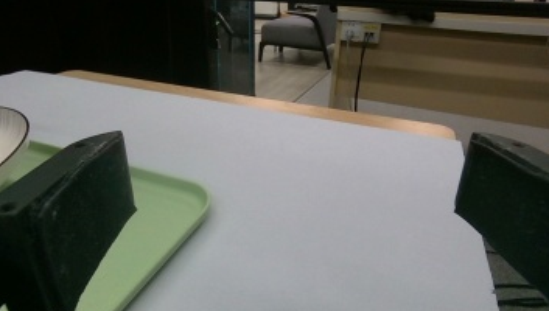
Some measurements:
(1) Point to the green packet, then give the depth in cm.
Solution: No green packet in this image
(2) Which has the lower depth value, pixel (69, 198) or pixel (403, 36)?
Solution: Pixel (69, 198)
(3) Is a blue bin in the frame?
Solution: No
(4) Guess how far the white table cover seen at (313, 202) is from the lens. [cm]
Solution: 30.8 centimetres
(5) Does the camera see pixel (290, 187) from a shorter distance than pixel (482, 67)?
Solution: Yes
